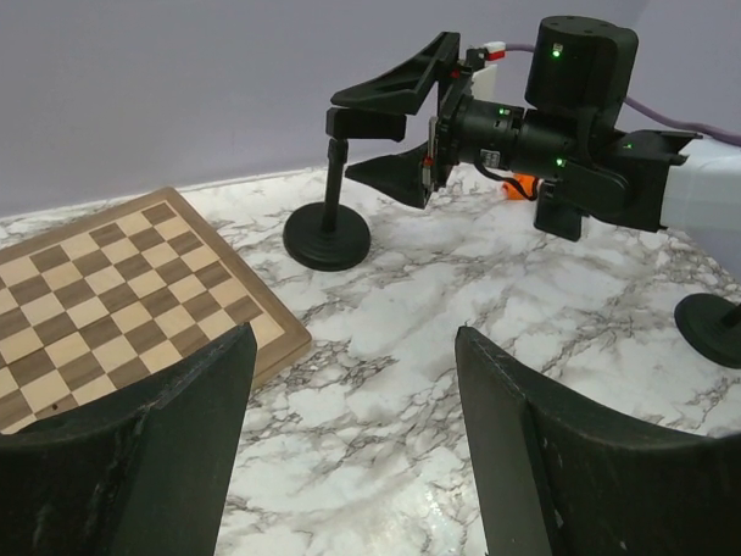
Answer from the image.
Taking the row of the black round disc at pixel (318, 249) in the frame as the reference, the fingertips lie below it.
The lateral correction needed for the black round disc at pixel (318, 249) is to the left.
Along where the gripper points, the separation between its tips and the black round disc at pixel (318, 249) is 322 mm.
